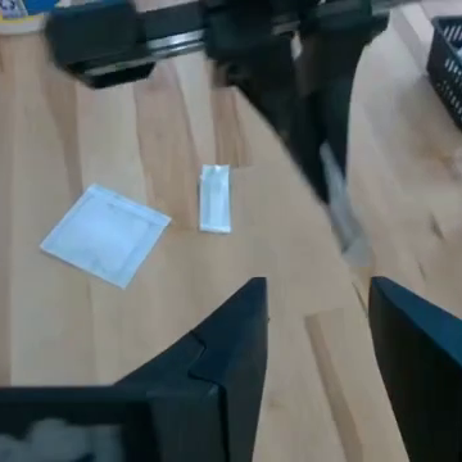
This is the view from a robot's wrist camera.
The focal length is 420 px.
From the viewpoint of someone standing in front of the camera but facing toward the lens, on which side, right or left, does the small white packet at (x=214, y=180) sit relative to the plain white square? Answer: left
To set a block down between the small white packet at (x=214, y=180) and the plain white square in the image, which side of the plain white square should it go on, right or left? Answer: right
